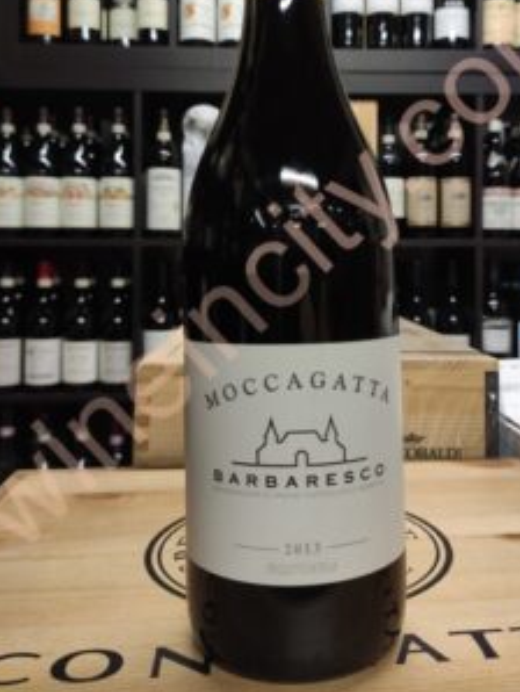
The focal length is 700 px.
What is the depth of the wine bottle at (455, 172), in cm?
170.0
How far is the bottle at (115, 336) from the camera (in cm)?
165.0
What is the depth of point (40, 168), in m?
1.56
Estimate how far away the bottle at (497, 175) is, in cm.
170.6
